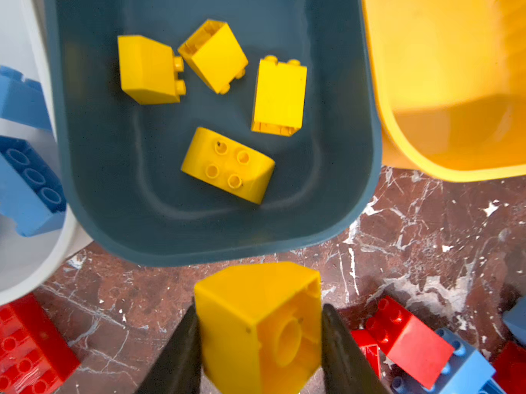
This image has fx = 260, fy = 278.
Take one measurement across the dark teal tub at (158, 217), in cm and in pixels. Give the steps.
Real size: about 16.0 cm
Opposite edges: (55, 112), (370, 78)
Apparent size = sqrt((370 - 55)^2 + (112 - 78)^2) = 317 px
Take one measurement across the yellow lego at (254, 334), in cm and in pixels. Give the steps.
Real size: about 3.8 cm
Opposite edges: (200, 337), (320, 331)
Apparent size = sqrt((320 - 200)^2 + (337 - 331)^2) = 120 px
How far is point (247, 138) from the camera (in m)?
0.195
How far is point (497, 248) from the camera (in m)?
0.213
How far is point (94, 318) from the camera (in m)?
0.188
